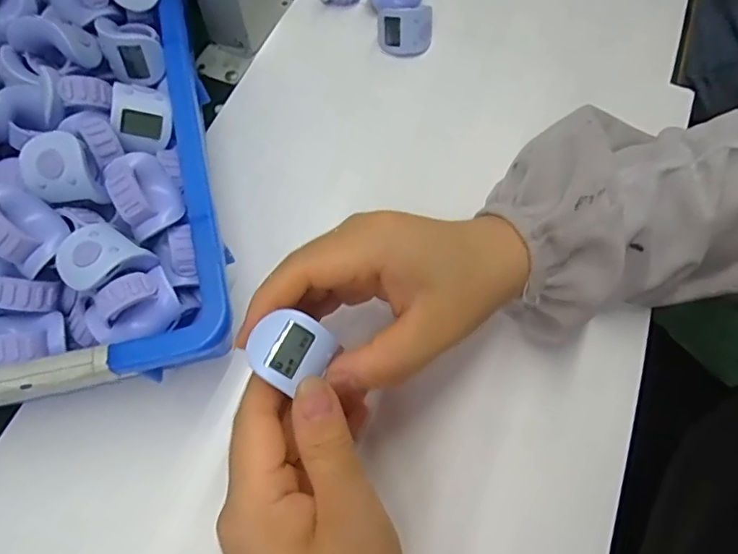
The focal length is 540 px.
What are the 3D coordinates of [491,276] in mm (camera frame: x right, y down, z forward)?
(56, 0, 245)

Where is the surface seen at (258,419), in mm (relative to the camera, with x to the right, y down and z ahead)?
(-42, 55, 207)

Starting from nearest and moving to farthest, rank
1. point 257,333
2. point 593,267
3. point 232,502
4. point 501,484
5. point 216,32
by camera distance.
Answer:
point 232,502
point 257,333
point 593,267
point 501,484
point 216,32

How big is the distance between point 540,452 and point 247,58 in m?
0.334

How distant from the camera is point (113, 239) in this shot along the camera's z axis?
0.255m

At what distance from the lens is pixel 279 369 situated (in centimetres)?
21.3

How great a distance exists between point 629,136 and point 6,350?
36.3 cm

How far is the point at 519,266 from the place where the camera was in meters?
0.253

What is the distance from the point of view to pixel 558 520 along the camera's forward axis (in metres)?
0.268

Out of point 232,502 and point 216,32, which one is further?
point 216,32

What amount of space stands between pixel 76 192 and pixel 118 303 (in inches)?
2.47

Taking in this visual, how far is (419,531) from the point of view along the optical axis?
0.883ft

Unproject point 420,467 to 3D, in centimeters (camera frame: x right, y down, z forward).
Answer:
(2.7, 10.0, 28.2)

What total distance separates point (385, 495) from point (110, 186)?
0.205 metres

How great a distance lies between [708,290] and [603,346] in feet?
0.216

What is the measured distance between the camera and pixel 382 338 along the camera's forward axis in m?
0.223

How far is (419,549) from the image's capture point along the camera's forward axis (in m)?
0.265

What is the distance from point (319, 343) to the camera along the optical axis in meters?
0.221

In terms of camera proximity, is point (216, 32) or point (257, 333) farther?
point (216, 32)

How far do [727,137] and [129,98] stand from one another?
0.319 m

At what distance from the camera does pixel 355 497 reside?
0.197 meters

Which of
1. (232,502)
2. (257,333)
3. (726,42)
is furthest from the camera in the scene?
(726,42)

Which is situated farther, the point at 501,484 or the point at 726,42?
the point at 726,42
